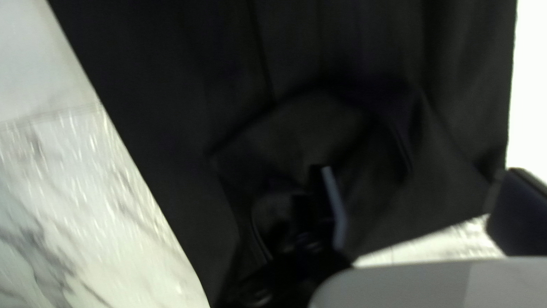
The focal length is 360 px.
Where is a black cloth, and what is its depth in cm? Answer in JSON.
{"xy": [256, 88], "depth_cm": 19.7}
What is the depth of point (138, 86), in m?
0.198
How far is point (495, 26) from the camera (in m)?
0.172
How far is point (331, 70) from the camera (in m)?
0.191
